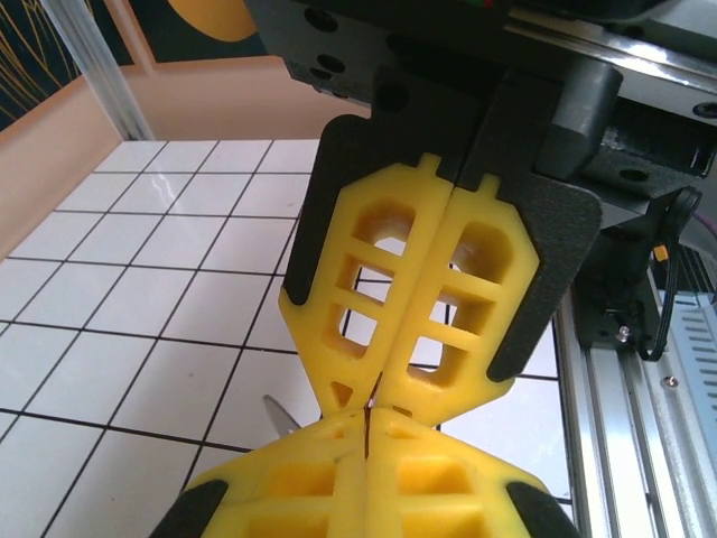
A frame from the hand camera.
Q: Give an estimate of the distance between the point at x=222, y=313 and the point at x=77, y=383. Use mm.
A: 157 mm
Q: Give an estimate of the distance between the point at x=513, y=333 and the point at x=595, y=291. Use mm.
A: 390 mm
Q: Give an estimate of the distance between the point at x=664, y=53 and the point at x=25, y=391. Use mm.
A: 562 mm
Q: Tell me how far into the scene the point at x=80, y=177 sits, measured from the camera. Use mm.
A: 728 mm
